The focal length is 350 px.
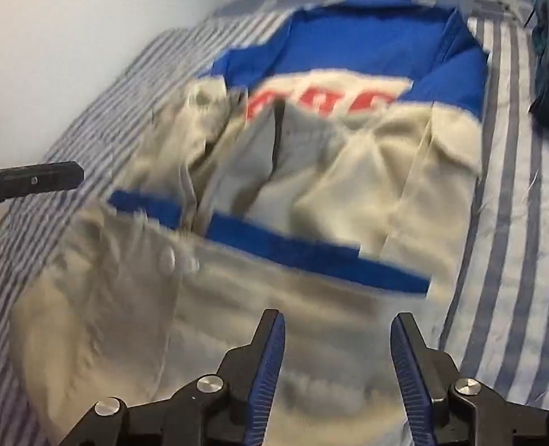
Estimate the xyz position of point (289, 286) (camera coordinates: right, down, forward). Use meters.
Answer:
(0.008, 0.034, 0.185)

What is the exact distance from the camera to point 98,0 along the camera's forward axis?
45.3cm

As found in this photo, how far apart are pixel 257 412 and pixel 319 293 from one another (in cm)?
10.9

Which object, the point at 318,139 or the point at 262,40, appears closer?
the point at 318,139

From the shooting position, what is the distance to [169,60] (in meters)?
0.494

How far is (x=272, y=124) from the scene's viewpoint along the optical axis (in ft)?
0.781

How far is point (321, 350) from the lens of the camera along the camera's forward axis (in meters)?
0.169

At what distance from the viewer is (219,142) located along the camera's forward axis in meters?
0.248

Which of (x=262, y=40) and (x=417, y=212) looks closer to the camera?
(x=417, y=212)

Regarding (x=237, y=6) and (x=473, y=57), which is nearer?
(x=473, y=57)

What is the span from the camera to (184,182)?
232mm

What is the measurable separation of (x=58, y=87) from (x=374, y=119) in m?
0.498

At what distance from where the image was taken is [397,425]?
0.141 m

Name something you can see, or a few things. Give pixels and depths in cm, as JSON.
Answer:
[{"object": "jacket", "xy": [308, 196], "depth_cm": 22.7}]

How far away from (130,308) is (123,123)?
29.4 centimetres

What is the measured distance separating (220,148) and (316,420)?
18.5 centimetres

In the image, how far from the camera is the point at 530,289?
156 mm

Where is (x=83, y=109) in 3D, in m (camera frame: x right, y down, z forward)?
(-0.333, -0.186, 0.508)
